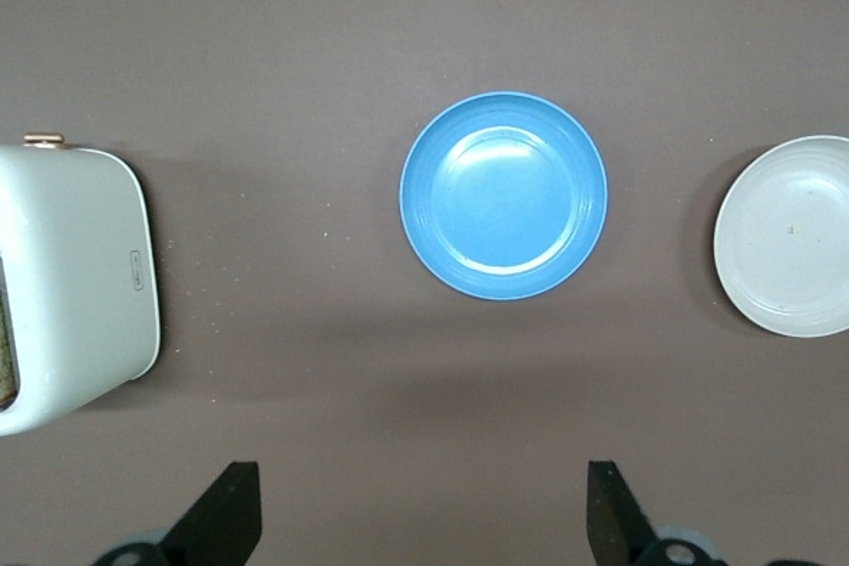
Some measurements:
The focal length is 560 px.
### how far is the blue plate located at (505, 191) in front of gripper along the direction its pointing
around 392 millimeters

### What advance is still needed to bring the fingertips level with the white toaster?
around 273 millimeters

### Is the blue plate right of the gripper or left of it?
right

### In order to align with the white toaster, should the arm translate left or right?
left

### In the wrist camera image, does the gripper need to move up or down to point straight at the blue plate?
up

